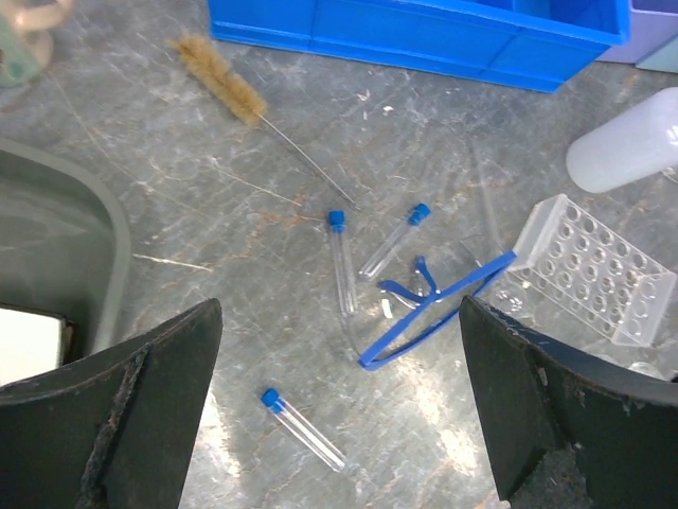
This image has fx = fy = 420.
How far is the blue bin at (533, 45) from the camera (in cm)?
35.4
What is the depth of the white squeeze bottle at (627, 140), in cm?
36.1
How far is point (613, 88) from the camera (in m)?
0.433
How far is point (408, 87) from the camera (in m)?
0.385
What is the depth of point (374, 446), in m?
0.329
